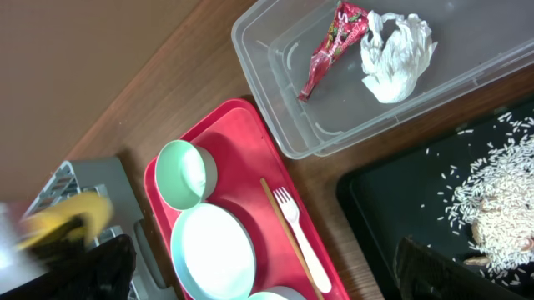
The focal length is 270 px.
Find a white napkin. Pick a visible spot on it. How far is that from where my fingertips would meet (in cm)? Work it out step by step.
Where the fingertips would meet: pixel (263, 248), depth ~ 9.5 cm
White napkin: pixel (394, 66), depth ~ 29.8 cm
Forward = object depth - fingertip depth = 29.8 - 9.5 = 20.3 cm
Right of the fingertips ~ 14.4 cm
Down from the fingertips ~ -12.7 cm
Total distance = sqrt(forward**2 + right**2 + down**2) = sqrt(20.3**2 + 14.4**2 + (-12.7)**2) = 27.9 cm
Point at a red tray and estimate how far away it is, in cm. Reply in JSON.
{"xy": [230, 134], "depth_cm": 45.6}
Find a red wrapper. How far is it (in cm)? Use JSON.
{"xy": [349, 25], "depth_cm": 34.1}
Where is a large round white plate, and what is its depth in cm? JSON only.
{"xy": [212, 248], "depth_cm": 47.8}
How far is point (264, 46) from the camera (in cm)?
39.0
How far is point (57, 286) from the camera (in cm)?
6.1
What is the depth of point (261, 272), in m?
0.432
